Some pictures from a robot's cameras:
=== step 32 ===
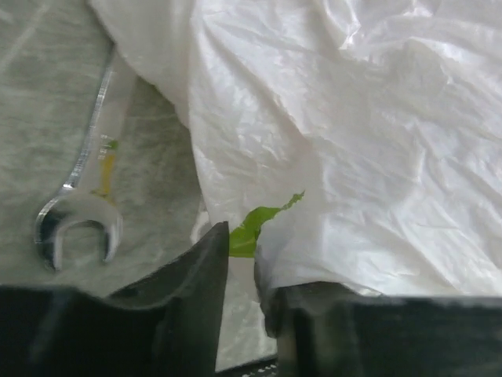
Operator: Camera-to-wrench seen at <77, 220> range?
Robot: Around 201 mm.
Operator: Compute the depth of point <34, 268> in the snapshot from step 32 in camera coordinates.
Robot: Around 188 mm.
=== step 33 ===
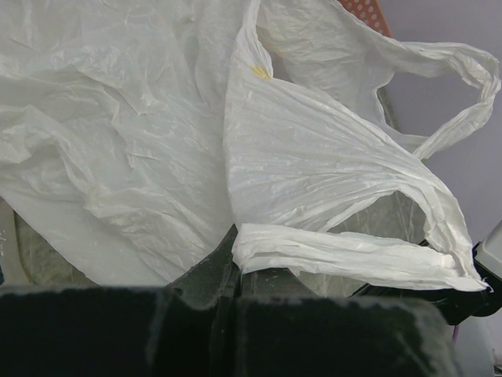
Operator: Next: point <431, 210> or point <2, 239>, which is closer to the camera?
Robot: Point <431, 210>.
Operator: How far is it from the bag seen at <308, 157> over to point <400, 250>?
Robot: Around 46 mm.
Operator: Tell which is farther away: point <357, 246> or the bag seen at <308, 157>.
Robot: The bag seen at <308, 157>.
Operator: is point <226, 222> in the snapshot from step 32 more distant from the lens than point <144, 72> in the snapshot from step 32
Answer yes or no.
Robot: No.
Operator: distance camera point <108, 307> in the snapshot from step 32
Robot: Around 41 mm.
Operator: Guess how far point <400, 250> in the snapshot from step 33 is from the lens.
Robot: Around 104 mm.
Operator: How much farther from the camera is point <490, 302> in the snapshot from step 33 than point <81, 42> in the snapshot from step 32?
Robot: 187 mm.
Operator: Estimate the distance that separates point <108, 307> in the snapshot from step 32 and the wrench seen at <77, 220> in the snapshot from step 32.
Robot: Around 181 mm.
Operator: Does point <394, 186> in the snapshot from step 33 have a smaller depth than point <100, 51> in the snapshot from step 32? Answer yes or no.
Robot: Yes.
